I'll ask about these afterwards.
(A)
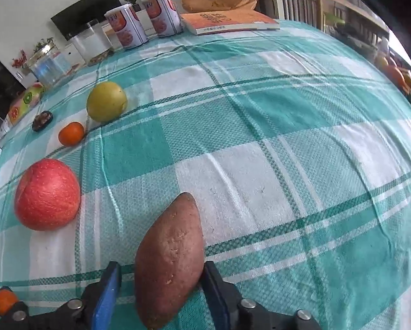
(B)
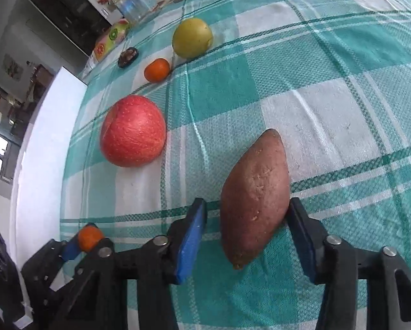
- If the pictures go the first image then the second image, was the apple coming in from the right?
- no
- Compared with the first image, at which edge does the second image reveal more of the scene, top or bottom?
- bottom
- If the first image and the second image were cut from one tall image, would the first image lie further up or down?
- up
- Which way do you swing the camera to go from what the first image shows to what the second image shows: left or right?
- left
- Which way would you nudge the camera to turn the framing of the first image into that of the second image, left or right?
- left
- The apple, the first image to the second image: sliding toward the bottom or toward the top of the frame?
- toward the top
